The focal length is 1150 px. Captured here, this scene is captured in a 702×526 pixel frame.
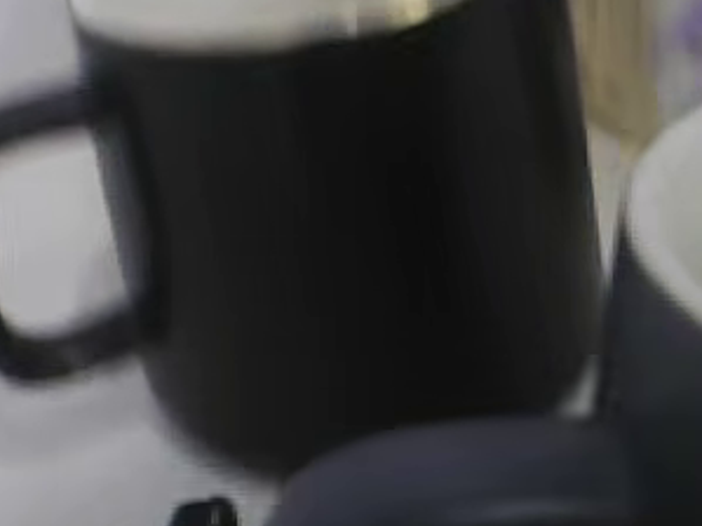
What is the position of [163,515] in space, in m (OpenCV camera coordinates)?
(-0.034, 0.045, 0.204)

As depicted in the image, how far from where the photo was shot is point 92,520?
0.205 metres

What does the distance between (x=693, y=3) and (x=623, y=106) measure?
31 millimetres

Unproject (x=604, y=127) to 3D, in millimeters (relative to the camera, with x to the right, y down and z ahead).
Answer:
(63, -34, 296)

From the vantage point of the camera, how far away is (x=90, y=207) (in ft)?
1.008

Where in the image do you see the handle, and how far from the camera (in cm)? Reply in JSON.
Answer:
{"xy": [433, 506], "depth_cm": 9.4}

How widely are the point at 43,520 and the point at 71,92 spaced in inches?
3.11

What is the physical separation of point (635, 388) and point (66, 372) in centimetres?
13.3

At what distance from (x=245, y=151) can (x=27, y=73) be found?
187 mm

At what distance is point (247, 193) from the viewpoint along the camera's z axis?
173 millimetres

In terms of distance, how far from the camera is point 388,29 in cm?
16.2

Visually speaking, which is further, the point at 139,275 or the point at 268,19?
the point at 268,19

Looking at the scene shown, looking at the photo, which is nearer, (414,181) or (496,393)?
(414,181)

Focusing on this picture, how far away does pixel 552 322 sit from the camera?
0.657 feet

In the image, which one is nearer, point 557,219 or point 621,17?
point 557,219

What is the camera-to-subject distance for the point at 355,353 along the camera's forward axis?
184 mm

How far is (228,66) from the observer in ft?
0.537

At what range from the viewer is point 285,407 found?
0.627 ft
